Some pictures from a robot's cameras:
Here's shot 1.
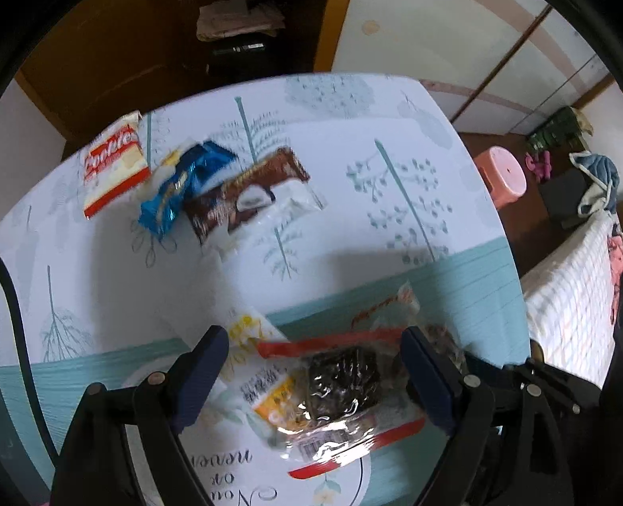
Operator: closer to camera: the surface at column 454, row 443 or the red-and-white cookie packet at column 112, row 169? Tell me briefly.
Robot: The surface at column 454, row 443 is the nearer one.
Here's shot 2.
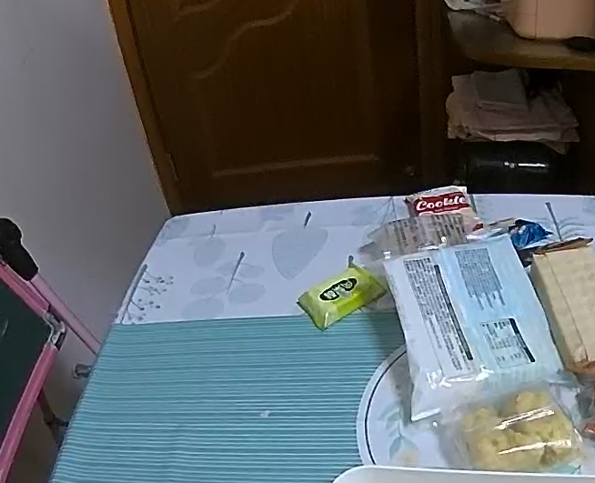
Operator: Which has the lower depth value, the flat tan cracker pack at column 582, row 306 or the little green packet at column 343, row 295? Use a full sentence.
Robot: The flat tan cracker pack is closer to the camera.
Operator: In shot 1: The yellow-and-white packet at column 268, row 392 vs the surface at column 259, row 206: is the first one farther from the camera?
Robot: no
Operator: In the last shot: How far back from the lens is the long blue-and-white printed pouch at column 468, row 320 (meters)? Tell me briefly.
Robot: 0.403 m from the camera.
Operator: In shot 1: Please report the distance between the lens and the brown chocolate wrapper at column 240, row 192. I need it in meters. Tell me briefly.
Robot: 0.137 m, roughly.
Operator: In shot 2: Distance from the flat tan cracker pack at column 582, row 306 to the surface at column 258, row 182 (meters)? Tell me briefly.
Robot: 1.507 m
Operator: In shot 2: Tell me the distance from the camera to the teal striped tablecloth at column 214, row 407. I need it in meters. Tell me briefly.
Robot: It's 0.434 m away.
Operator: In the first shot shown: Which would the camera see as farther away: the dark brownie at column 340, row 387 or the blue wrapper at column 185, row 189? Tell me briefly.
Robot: It would be the blue wrapper.
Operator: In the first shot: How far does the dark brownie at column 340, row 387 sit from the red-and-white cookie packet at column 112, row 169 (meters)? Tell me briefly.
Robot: 0.215 m or so.
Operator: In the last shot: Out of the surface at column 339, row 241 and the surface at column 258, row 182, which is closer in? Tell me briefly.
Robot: Pretty sure it's the surface at column 339, row 241.
